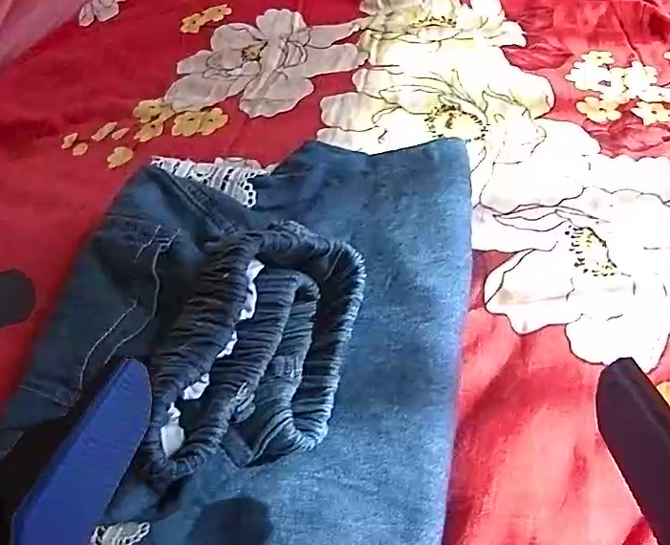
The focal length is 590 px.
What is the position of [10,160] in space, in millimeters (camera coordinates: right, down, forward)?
(-287, -90, 453)

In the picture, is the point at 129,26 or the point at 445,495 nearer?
the point at 445,495

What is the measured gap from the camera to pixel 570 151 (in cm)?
31.8

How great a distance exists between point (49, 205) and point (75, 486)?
0.345 metres

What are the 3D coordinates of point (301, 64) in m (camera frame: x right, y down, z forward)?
(-0.027, -0.161, 0.436)

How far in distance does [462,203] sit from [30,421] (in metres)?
0.219

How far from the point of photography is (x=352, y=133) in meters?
0.363

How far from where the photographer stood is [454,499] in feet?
0.661

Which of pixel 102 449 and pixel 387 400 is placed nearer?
pixel 102 449

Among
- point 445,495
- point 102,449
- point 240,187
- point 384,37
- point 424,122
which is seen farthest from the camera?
point 384,37

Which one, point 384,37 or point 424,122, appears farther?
point 384,37

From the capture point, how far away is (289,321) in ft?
0.751

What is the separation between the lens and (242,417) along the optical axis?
206 millimetres

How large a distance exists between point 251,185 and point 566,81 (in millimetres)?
235

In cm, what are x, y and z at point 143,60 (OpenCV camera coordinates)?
(-17.7, -18.8, 48.9)

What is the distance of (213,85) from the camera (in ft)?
1.436

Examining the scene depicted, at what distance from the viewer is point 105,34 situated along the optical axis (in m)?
0.561

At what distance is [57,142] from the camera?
1.466 feet

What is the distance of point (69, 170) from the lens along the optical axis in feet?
1.344

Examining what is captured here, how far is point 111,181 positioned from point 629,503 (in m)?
0.361

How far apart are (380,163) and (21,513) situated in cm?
25.5

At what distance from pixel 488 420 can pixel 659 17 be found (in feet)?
1.242

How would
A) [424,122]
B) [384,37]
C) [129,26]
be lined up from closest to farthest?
[424,122], [384,37], [129,26]
